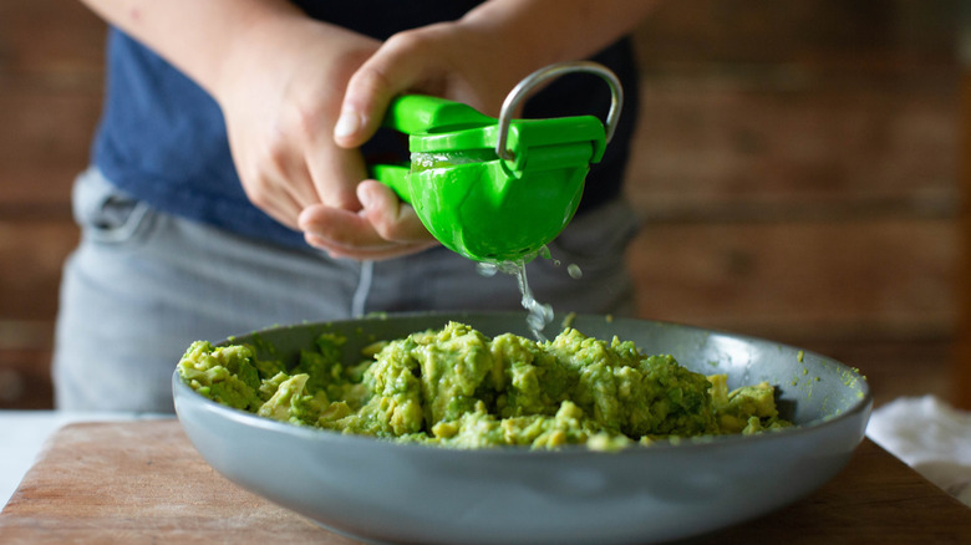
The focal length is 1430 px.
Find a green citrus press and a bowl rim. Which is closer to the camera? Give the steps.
Green citrus press: pixel (496, 168), depth ≈ 61.1 cm
Bowl rim: pixel (525, 451), depth ≈ 53.0 cm
Comparison: 53.0 < 61.1
Answer: bowl rim
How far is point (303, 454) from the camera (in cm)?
55.0
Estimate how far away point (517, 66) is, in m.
0.79
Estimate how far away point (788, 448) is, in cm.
55.6
